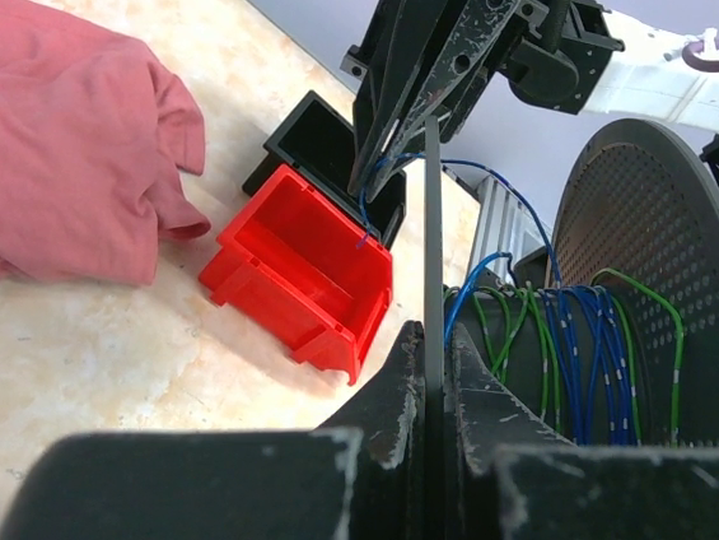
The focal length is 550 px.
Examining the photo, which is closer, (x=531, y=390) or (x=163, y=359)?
(x=531, y=390)

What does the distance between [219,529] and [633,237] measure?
160mm

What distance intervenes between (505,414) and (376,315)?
0.49 meters

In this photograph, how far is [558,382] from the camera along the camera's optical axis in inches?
6.14

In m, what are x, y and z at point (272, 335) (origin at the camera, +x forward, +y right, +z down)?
(0.536, -0.079, 0.062)

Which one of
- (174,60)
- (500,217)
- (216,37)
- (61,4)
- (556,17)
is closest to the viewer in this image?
(556,17)

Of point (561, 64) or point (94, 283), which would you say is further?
point (94, 283)

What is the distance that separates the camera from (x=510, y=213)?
0.91m

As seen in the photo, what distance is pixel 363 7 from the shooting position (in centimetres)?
78.5

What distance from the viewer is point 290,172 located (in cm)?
53.4

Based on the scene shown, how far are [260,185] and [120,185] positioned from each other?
0.503 feet

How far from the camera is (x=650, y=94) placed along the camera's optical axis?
376 millimetres

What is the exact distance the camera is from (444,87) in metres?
0.27

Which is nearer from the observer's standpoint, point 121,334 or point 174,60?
point 121,334

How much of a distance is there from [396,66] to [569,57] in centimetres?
15.3

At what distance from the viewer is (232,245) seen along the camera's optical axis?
1.505 ft

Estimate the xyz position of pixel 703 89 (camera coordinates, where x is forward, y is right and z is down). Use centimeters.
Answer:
(37.1, 25.2, -13.3)

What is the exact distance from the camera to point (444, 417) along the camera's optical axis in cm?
8.7

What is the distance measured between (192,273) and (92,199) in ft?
0.37

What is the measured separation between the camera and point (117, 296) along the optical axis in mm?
470

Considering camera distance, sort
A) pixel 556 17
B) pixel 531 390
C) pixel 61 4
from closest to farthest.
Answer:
1. pixel 531 390
2. pixel 556 17
3. pixel 61 4

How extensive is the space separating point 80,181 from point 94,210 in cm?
2.3

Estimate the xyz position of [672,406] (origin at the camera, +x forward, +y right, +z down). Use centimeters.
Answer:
(12.8, 7.8, 3.4)
